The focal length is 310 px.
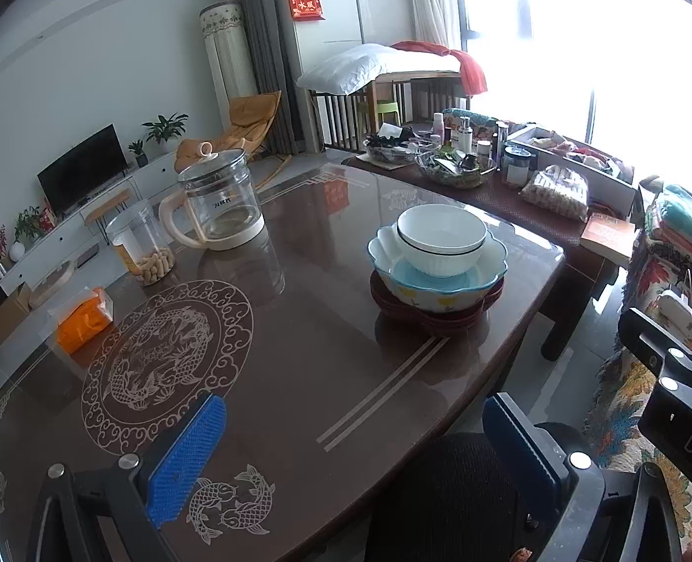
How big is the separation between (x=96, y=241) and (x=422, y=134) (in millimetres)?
2758

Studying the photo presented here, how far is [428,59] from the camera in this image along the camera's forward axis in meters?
1.882

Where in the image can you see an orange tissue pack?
[83, 323]

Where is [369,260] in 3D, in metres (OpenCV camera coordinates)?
(0.040, -0.034, 0.517)

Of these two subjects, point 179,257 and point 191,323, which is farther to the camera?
point 179,257

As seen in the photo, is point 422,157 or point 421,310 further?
point 422,157

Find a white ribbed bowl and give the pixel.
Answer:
(441,242)

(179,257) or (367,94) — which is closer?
(179,257)

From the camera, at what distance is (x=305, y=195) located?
2.487 feet

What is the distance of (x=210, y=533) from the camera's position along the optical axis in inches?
8.52

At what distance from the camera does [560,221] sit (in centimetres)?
66.3

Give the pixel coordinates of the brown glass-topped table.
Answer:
(299, 363)

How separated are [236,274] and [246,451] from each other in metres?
0.335

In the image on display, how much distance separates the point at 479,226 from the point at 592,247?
464 mm

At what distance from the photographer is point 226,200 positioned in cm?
56.1

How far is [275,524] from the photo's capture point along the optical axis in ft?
0.743

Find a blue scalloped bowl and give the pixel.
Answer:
[437,284]

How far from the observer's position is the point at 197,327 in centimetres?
45.2

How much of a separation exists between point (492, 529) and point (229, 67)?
3130mm

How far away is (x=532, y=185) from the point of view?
71.9 centimetres

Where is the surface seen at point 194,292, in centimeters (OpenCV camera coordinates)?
(-28.4, 1.6, 52.1)

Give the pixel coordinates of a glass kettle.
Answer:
[222,199]
